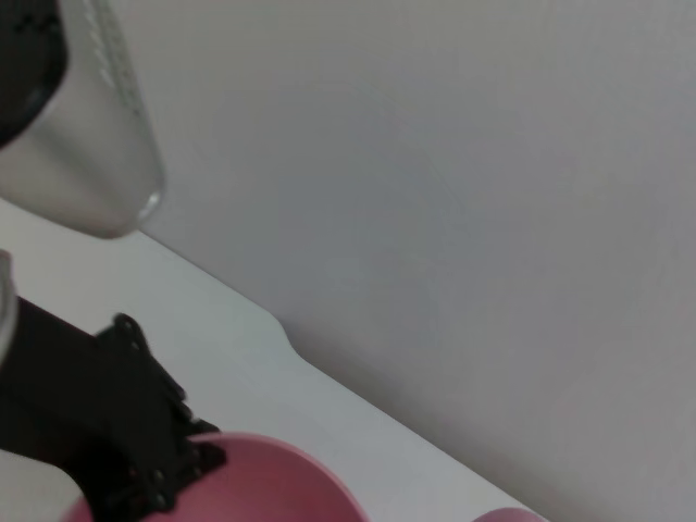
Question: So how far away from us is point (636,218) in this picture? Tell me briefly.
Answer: Close to 0.350 m.

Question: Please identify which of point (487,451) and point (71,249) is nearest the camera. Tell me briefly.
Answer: I'd say point (487,451).

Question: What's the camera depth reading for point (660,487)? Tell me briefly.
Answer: Around 0.408 m.

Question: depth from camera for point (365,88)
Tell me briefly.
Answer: Somewhere near 0.407 m.

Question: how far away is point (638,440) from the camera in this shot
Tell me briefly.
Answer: 0.402 m, roughly.

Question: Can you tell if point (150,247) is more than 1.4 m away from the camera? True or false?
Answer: false

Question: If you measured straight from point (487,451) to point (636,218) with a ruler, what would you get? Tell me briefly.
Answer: Roughly 0.219 m in a straight line.

